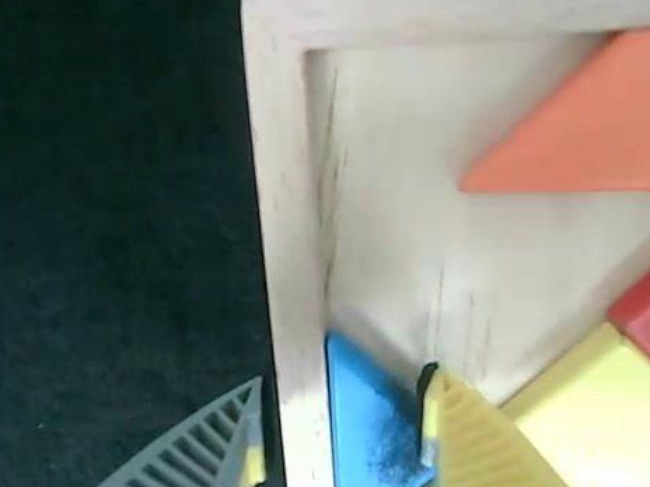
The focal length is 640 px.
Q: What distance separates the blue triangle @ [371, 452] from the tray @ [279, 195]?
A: ~0.061 meters
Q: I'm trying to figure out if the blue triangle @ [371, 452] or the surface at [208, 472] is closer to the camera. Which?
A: The surface at [208, 472]
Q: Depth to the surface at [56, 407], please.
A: ~0.145 meters
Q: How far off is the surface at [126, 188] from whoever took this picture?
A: ~0.125 meters
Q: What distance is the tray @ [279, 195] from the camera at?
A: ~0.121 meters
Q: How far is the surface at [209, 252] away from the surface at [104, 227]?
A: ~0.022 meters
